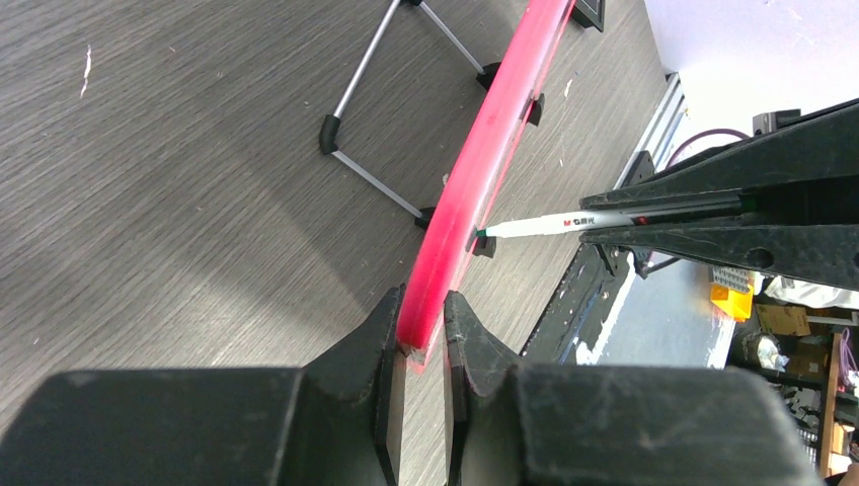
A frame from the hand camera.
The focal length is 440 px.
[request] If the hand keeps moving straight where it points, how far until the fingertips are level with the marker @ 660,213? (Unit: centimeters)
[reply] About 6.1 cm
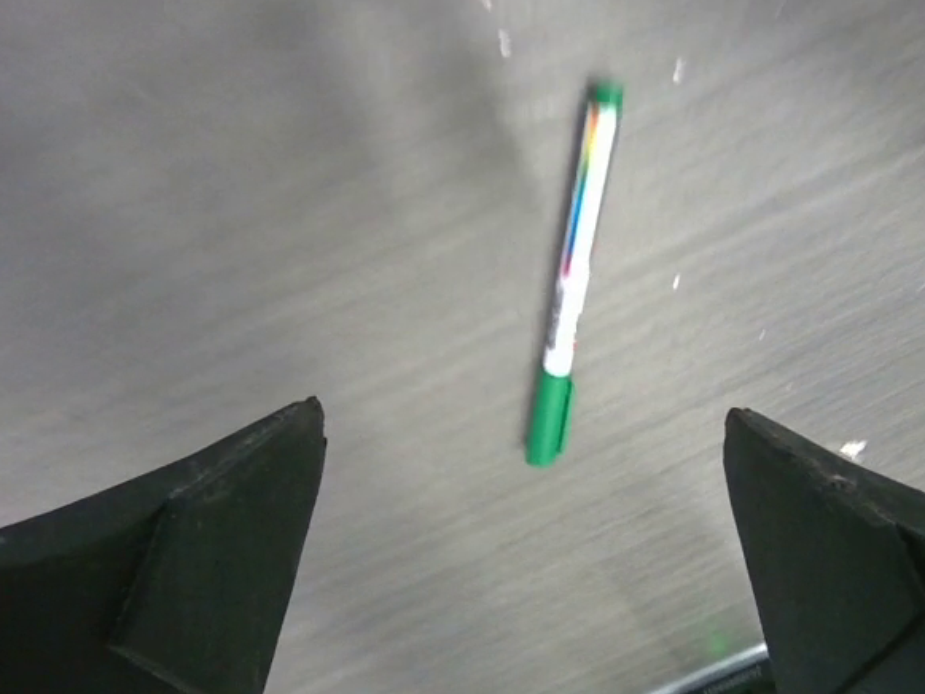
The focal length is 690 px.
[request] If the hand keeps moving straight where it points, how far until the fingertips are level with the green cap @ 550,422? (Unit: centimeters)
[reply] About 6.3 cm
